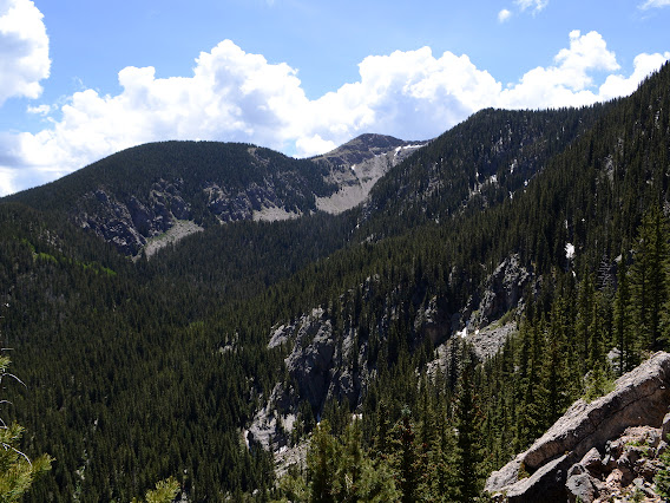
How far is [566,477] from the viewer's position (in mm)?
22632

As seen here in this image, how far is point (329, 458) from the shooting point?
19.5 meters

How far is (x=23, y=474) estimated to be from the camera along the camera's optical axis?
9.31 m

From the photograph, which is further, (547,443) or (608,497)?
(547,443)

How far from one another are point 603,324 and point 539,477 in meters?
42.5

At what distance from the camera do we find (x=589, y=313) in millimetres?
67915

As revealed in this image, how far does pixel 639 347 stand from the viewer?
45958mm

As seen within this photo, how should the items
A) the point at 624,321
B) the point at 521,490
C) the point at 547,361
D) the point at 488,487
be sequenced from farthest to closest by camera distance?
1. the point at 624,321
2. the point at 547,361
3. the point at 488,487
4. the point at 521,490

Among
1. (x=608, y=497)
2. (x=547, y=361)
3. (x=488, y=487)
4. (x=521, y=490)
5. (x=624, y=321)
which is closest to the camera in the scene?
(x=608, y=497)

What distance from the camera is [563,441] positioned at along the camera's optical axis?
80.1ft

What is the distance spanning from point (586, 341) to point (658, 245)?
20.0 m

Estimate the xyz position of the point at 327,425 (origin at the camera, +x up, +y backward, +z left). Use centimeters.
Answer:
(-787, -2001, 33)

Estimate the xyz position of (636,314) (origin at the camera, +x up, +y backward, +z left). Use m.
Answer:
(-7.64, -52.36, -36.54)

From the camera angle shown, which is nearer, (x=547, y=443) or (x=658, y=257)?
(x=547, y=443)

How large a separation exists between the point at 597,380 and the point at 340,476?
59.1 feet

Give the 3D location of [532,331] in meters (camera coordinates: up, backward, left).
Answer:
(-11.59, -63.46, -28.83)

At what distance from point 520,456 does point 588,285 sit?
172ft

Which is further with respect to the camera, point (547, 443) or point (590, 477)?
point (547, 443)

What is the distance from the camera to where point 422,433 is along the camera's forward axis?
4190cm

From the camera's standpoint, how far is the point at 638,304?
50.9 meters

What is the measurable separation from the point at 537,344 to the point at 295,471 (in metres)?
41.4

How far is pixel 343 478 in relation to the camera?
19358 millimetres

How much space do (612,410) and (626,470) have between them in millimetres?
3798
